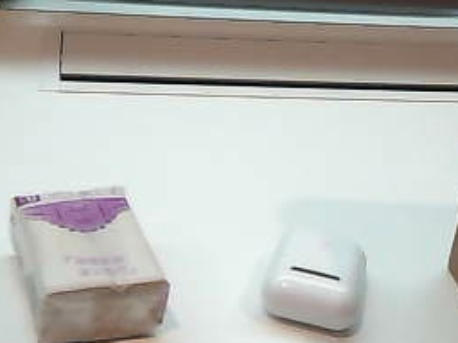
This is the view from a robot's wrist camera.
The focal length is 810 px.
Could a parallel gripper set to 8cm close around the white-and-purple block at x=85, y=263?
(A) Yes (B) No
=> (A) Yes
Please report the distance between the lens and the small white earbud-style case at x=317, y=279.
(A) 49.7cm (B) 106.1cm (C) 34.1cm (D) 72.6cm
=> (C) 34.1cm
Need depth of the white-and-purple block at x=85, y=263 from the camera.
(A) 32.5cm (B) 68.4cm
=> (A) 32.5cm
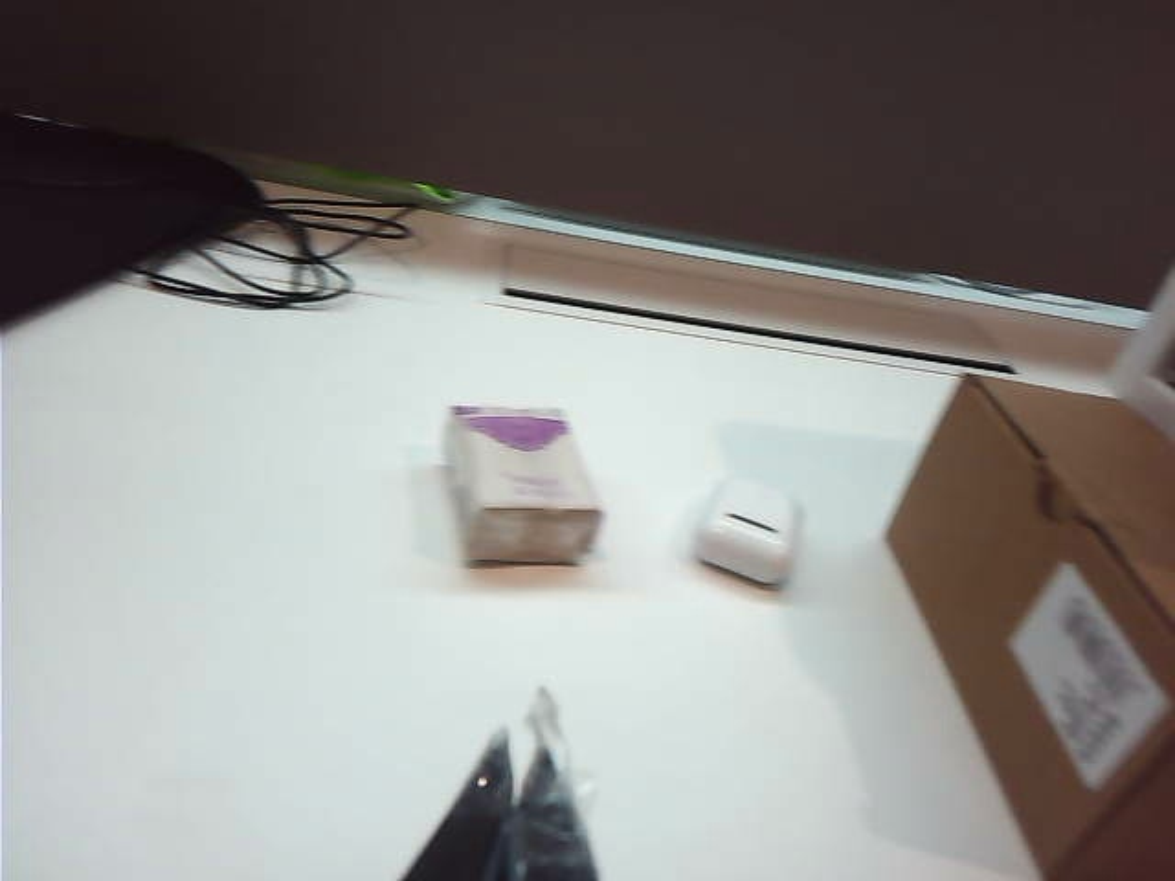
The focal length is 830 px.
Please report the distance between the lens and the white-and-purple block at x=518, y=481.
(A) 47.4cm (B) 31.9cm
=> (B) 31.9cm
